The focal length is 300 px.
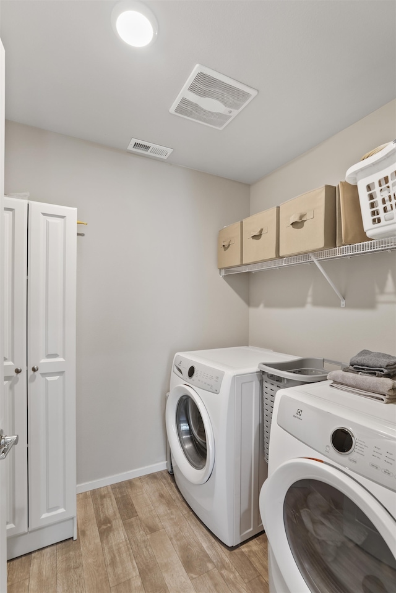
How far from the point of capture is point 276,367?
1.76 metres

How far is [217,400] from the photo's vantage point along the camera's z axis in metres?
1.60

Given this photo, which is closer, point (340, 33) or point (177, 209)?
point (340, 33)

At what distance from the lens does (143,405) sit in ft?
7.47

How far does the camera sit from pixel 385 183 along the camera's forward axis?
48.4 inches

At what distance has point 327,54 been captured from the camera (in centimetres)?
134

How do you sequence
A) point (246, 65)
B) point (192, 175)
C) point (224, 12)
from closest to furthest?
1. point (224, 12)
2. point (246, 65)
3. point (192, 175)

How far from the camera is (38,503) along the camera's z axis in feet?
5.10

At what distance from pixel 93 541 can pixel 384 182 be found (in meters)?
2.30

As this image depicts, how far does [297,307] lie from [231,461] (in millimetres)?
1169

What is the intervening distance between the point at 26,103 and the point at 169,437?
2.23 metres

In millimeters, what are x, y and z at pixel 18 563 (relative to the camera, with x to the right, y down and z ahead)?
(-903, 1342, 1499)

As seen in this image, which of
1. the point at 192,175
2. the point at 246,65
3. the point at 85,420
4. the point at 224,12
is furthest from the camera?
the point at 192,175

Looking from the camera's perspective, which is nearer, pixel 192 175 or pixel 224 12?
pixel 224 12

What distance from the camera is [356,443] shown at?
888 mm

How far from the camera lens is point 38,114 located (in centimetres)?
179

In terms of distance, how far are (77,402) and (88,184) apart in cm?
151

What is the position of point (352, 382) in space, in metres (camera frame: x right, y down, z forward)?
(0.63, 0.35, 1.22)

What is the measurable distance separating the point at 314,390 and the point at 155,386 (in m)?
1.40

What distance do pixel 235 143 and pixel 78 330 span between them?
5.54 feet

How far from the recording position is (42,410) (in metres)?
1.57

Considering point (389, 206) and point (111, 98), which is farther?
point (111, 98)

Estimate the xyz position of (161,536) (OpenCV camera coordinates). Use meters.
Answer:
(-0.21, 1.34, 1.67)
